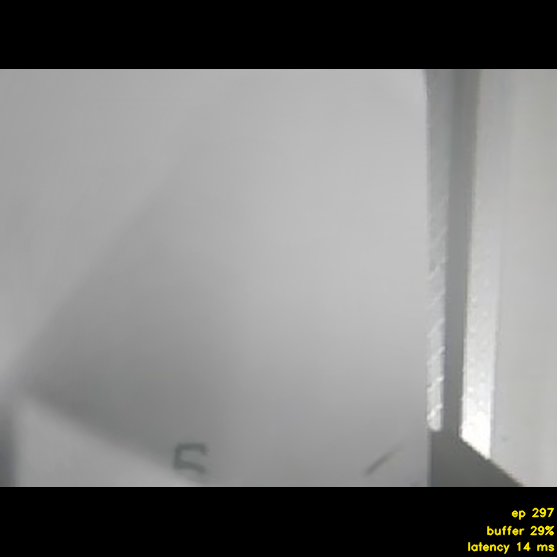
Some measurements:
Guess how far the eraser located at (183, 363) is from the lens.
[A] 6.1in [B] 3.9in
[B]
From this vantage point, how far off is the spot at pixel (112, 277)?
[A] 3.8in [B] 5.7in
[A]
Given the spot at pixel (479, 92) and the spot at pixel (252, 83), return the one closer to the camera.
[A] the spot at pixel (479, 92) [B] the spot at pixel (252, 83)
[B]
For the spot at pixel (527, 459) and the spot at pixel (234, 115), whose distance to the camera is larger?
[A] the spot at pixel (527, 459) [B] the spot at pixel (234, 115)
[A]
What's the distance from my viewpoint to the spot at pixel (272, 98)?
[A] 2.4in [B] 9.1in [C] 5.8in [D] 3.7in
[D]
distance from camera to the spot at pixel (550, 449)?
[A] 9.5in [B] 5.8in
[B]
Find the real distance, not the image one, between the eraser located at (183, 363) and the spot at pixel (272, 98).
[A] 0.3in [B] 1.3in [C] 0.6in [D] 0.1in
[B]
